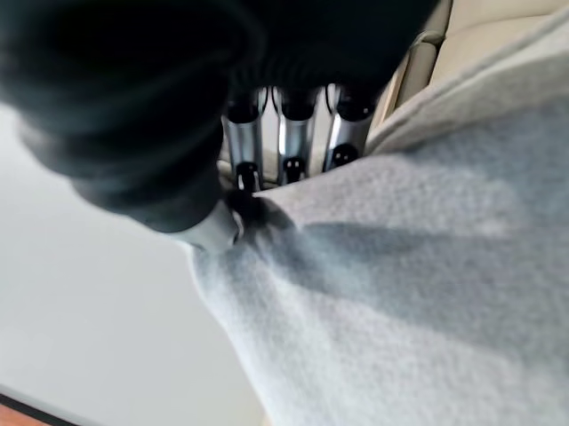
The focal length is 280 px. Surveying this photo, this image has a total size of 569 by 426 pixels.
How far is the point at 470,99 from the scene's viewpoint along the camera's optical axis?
80mm

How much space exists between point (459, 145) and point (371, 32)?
41 millimetres

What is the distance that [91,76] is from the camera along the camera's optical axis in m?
0.045

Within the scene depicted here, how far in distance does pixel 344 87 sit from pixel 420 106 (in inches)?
1.14

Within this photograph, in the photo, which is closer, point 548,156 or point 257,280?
point 548,156

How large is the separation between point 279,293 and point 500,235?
67 mm

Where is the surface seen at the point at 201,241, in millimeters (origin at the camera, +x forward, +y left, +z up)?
(92, 23, -5)

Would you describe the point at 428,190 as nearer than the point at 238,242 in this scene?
Yes

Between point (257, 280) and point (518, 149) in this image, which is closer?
point (518, 149)

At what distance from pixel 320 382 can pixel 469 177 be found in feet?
0.257

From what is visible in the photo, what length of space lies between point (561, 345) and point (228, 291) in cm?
9.5

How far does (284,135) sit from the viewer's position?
106 mm

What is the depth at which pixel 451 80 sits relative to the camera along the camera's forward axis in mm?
85

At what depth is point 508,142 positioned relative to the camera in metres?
0.074

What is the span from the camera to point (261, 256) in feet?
0.346

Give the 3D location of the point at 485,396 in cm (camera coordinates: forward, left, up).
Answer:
(6.9, -5.3, -4.2)

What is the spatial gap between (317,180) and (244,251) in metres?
0.038

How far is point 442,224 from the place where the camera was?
0.260ft

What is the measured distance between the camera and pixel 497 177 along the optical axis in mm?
75

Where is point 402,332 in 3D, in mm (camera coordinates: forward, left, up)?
(82, -38, -31)

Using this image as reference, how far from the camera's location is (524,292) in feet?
0.226
